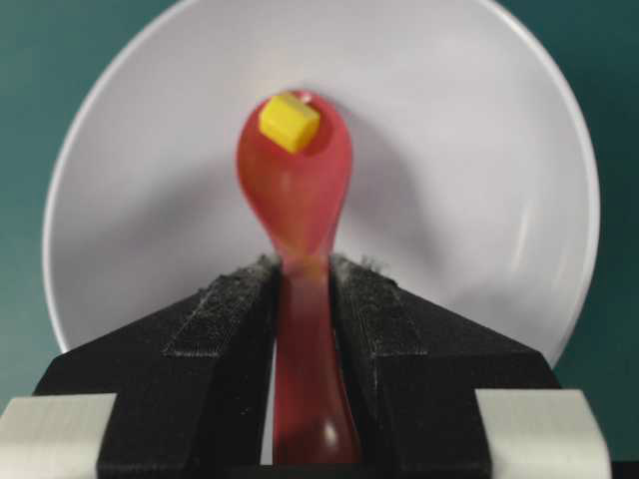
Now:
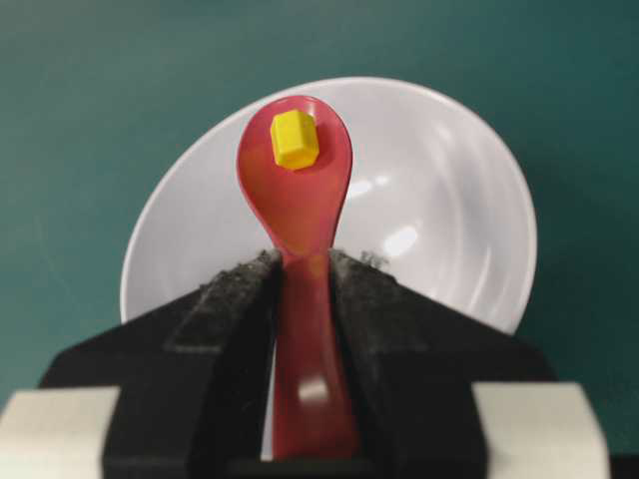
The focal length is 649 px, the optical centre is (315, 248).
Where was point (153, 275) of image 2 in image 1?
[90, 230]
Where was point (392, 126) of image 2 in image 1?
[402, 26]
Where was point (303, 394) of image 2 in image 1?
moved
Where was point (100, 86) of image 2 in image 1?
out of view
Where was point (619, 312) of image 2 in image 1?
out of view
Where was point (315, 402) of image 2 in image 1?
moved
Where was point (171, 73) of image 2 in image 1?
out of view
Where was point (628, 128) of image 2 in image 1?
out of view
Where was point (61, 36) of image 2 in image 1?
out of view
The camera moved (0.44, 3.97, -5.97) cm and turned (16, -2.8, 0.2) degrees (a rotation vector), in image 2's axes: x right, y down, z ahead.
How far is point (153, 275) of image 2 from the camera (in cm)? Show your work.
Same point in image 1: (90, 230)
Lens distortion: small
Corrected for the turn = (90, 230) rotated by (-16, 2.8, -0.2) degrees = (119, 414)
Shift in y = 414 - 275 = 139 px
Pixels from centre = 414 - 248 = 166 px
Depth = (focal length * move down - pixels from centre * move ahead) / shift = (649 * 3.97 - 166 * (-5.97)) / 139 = (2576.53 - (-991.02)) / 139 = 3567.55 / 139 = 25.7 cm
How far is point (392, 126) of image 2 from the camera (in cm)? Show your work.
Same point in image 1: (402, 26)
Lens distortion: small
Corrected for the turn = (402, 26) rotated by (-16, 2.8, -0.2) degrees = (429, 214)
Shift in y = 214 - 126 = 88 px
Pixels from centre = 214 - 248 = -34 px
Depth = (focal length * move down - pixels from centre * move ahead) / shift = (649 * 3.97 - (-34) * (-5.97)) / 88 = (2576.53 - 202.98) / 88 = 2373.55 / 88 = 27.0 cm
